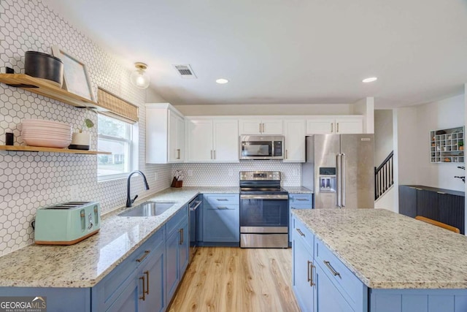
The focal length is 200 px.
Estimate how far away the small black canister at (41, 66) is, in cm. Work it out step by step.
Endpoints: (24, 59), (63, 73)
Real span: about 23.9 cm
Apparent span = sqrt((63 - 24)^2 + (73 - 59)^2) = 41 px
Depth = focal length * real span / apparent span = 200 * 23.9 / 41 = 116.6 cm
